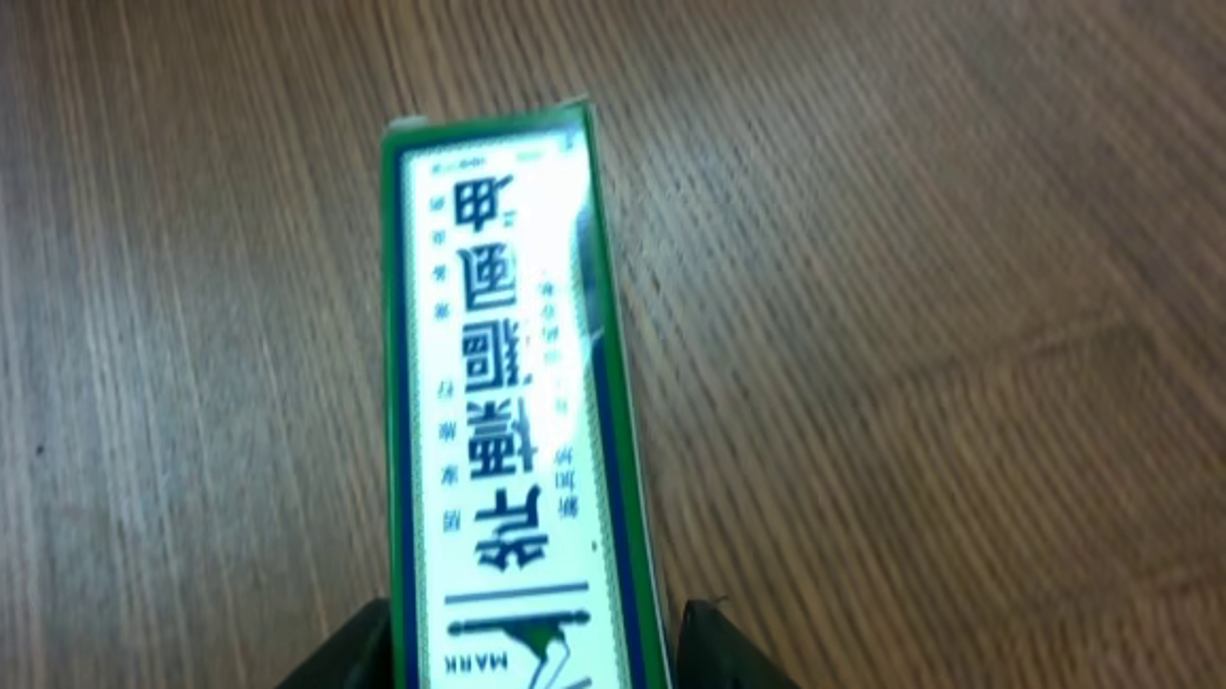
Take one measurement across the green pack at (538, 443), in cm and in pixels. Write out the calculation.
Actual size ≈ 3.0 cm
Endpoints: (388, 463), (632, 431)
Size in the image = sqrt((632 - 388)^2 + (463 - 431)^2) = 246 px
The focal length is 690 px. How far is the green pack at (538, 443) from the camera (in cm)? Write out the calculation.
Distance from the camera = focal length * actual size / size in the image = 690 * 3.0 / 246 = 8.4 cm
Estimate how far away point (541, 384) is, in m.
0.085
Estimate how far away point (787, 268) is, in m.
0.114
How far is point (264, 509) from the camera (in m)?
0.115
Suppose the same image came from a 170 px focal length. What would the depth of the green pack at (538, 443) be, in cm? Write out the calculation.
Distance from the camera = focal length * actual size / size in the image = 170 * 3.0 / 246 = 2.1 cm
